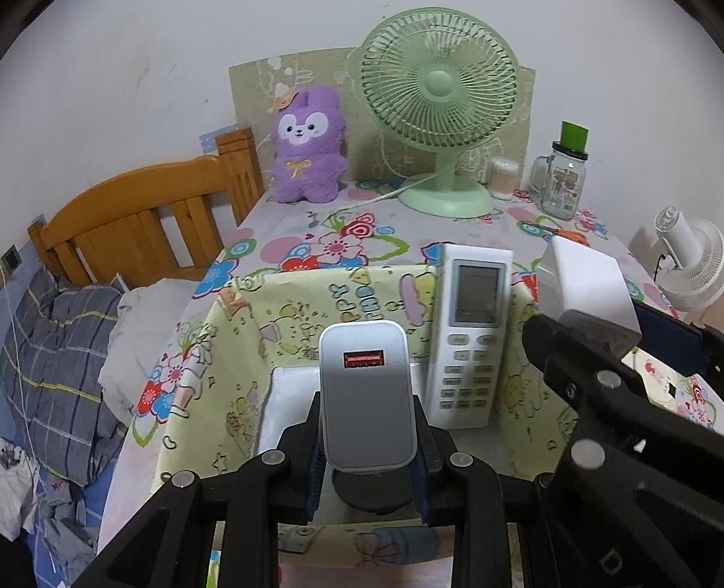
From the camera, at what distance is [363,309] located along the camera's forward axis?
19.8 cm

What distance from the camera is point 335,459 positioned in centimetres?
7.8

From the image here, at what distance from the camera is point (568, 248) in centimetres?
10.3

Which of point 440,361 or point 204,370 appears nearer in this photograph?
point 204,370

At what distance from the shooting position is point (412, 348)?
8.60 inches

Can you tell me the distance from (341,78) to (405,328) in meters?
0.505

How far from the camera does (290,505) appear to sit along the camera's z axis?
0.060 metres

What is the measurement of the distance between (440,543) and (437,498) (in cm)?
3.0

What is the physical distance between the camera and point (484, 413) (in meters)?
0.179

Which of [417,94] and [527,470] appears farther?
[417,94]

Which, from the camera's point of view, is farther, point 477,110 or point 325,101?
point 325,101

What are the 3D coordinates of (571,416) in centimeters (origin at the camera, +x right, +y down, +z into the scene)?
(10.6, 5.9, 11.5)

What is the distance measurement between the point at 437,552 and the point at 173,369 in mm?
277

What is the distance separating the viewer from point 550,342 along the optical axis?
85 millimetres

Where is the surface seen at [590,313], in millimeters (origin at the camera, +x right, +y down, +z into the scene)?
(79, 4, 82)

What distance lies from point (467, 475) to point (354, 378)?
0.143 feet

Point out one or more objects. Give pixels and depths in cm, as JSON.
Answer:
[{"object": "yellow fabric basket", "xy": [282, 319], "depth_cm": 20.2}, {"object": "wooden bed", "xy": [141, 221], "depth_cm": 59.8}, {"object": "grey-white USB charger", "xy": [365, 395], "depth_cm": 8.5}, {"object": "adapter", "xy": [584, 287], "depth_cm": 8.9}, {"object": "white remote control", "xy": [472, 333], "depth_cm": 17.1}]

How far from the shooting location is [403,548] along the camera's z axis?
2.79 inches
